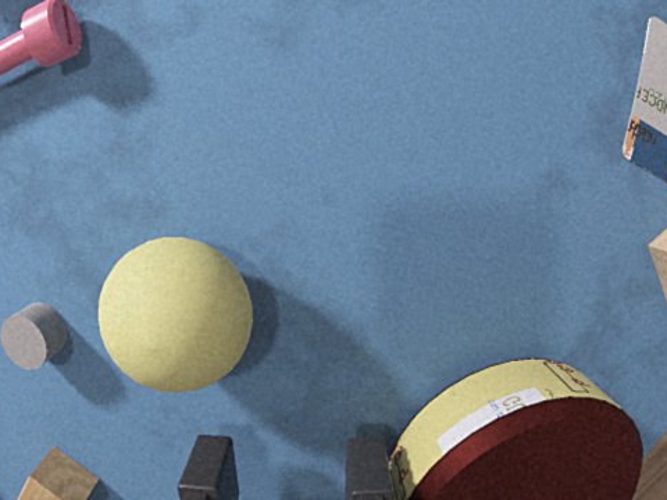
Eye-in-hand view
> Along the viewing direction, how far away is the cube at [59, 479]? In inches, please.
5.1 in
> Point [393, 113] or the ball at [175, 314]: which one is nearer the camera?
the ball at [175, 314]
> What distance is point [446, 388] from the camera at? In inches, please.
5.4 in
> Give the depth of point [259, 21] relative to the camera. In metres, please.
0.117 m
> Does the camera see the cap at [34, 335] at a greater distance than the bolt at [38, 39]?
yes
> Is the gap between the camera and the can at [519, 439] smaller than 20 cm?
yes
